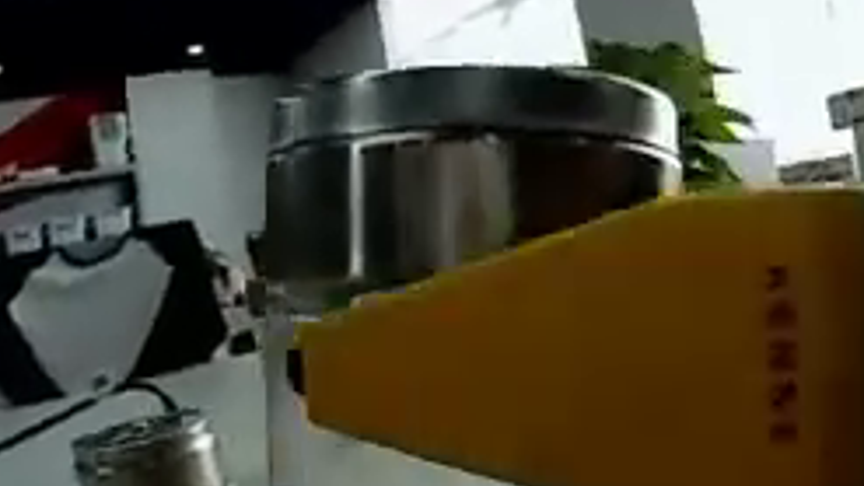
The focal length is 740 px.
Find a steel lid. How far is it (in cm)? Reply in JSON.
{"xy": [404, 99], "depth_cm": 7.4}
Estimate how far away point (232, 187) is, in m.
5.157
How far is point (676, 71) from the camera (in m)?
0.958
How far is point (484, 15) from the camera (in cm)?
370.4
